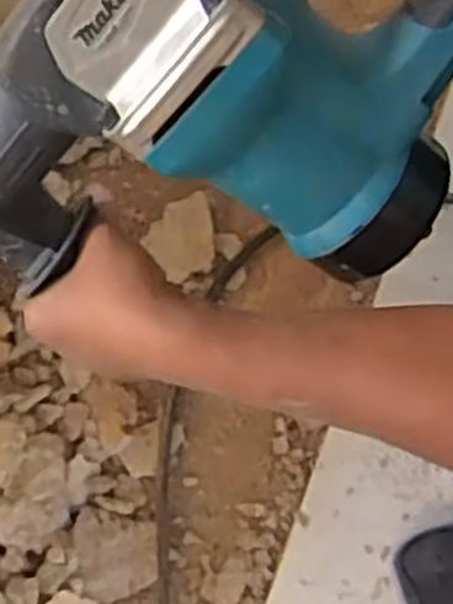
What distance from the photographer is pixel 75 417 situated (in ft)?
2.222

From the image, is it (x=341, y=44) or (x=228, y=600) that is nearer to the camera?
(x=341, y=44)

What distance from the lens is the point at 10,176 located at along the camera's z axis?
463mm

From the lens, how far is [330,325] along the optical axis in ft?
1.492

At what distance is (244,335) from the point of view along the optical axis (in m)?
0.455

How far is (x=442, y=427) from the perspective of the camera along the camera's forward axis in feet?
1.383

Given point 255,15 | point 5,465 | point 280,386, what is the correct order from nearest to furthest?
point 255,15 < point 280,386 < point 5,465

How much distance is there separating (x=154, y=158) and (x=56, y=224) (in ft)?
0.254

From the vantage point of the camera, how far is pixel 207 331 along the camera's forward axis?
457 millimetres

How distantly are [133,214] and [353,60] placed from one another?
31.7cm

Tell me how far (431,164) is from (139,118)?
154mm

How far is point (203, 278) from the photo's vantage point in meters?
0.712

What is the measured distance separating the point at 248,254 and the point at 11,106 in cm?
30.8

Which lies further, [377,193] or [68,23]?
[377,193]

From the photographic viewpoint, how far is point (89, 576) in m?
0.651

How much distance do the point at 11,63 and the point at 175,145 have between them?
0.084 meters

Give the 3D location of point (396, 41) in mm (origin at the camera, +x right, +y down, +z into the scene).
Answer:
(80, -122, 432)

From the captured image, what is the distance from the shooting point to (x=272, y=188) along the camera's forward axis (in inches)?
18.12

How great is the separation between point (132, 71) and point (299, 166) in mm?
93

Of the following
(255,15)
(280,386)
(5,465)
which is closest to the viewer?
(255,15)

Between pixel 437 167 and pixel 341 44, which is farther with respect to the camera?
pixel 437 167

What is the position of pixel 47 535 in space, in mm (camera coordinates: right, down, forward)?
(-122, 158, 650)

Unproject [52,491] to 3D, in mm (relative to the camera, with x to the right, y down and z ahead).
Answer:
(-120, 130, 657)
